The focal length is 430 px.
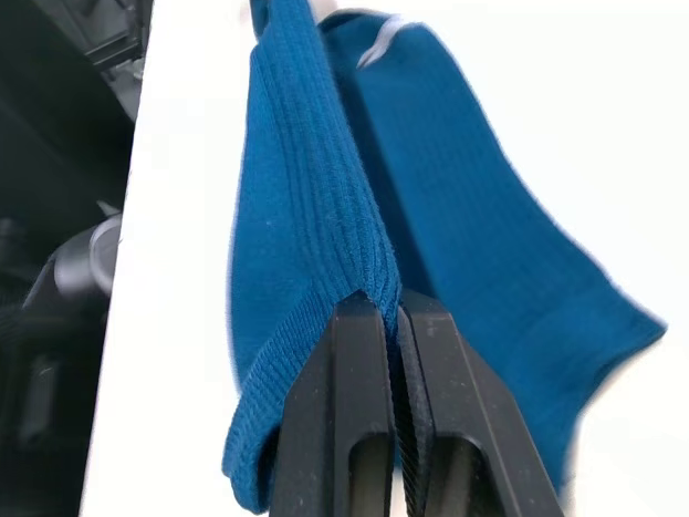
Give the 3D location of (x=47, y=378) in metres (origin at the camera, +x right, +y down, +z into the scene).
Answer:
(-0.168, 0.067, 0.243)

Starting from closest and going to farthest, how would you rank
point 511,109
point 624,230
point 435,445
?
1. point 435,445
2. point 624,230
3. point 511,109

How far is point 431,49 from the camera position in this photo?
0.18 metres

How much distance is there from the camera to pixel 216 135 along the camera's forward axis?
206 mm

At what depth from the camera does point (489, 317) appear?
0.12 m

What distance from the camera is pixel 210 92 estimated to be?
224mm

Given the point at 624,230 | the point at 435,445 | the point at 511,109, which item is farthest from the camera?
the point at 511,109

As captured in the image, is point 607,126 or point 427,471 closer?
point 427,471

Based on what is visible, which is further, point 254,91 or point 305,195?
point 254,91

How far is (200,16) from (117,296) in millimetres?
182

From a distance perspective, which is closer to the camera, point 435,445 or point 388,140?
point 435,445

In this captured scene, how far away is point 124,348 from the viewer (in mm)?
166

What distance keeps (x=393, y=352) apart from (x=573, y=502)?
0.227 ft

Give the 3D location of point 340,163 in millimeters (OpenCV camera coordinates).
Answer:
(-1, -29, 132)

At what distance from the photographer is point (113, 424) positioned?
153 millimetres

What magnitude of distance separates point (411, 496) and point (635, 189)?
0.12m

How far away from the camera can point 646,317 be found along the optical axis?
118 mm

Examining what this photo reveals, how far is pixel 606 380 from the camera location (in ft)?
0.37

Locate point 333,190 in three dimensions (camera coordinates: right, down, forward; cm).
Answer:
(-0.3, -2.0, 12.6)

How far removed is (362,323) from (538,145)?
114 millimetres

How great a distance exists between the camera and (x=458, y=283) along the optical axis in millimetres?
130

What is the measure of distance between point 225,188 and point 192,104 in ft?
0.22

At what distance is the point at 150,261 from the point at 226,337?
2.22 inches
